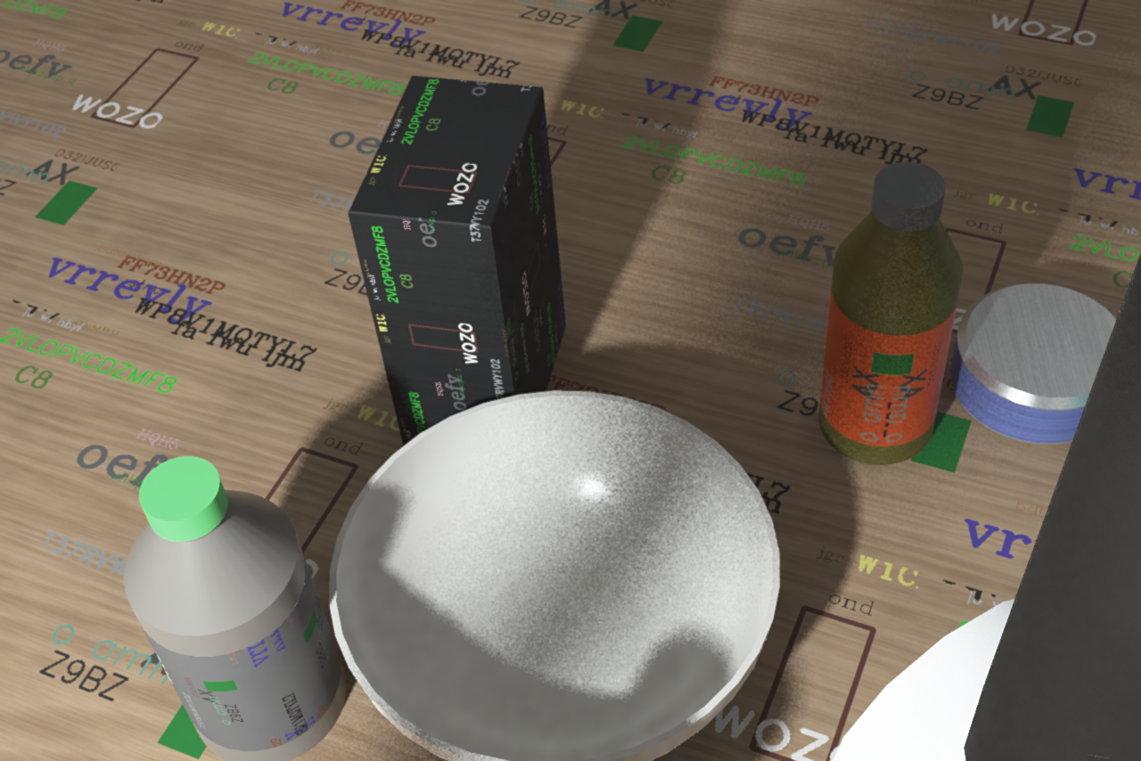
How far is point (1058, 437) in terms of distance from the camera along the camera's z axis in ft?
2.38

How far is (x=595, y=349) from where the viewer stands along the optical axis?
79.6cm

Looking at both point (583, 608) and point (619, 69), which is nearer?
point (583, 608)

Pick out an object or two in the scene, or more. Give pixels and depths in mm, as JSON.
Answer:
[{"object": "can", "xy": [1030, 360], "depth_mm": 726}, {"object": "box", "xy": [461, 249], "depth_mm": 639}]

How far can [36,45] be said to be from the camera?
1015 mm

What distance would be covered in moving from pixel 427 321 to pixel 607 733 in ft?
0.66

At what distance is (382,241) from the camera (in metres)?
0.65

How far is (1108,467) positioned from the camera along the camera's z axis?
32.4cm

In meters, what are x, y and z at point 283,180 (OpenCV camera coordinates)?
(-0.175, -0.122, 0.905)

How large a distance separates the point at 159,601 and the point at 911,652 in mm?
328

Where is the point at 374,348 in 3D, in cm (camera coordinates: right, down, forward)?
(-10.7, -1.7, 80.7)

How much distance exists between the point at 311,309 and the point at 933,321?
352 mm

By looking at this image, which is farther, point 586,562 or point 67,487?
point 67,487

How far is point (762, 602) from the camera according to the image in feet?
2.07

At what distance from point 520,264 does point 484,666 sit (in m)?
0.18

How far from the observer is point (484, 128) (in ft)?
2.19

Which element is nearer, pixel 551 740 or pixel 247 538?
pixel 247 538

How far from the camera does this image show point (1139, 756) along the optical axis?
364 millimetres
